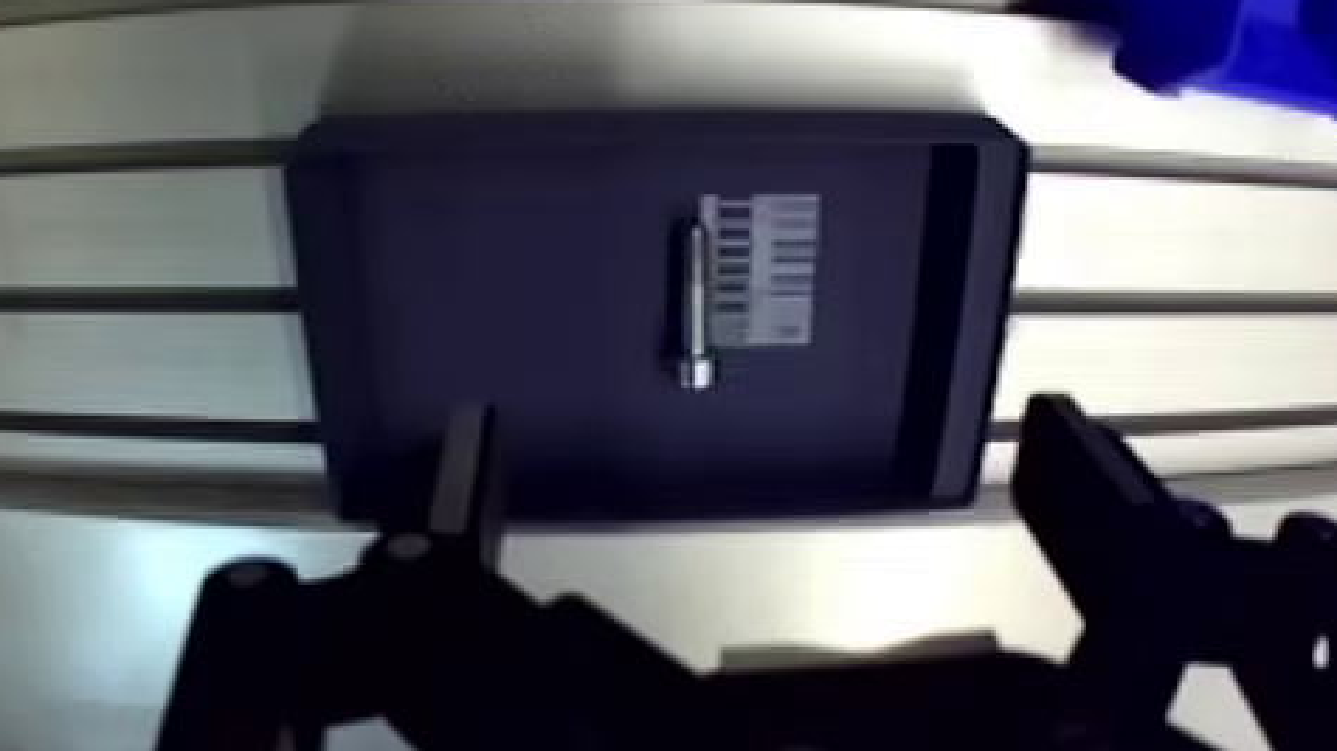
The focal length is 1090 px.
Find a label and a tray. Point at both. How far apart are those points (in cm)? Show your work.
Label: pixel (767, 277), depth ≈ 32.8 cm
Tray: pixel (454, 299), depth ≈ 33.3 cm
Difference across the image ≈ 9.6 cm
Depth difference = 33.3 - 32.8 = 0.5 cm
Straight-line distance = √(difference across the image² + depth difference²) = √(9.6² + 0.5²) = 9.6 cm
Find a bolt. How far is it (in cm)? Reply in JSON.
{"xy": [696, 305], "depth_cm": 32.2}
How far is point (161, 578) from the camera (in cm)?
37.5
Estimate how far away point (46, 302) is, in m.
0.344
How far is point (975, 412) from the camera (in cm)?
32.0
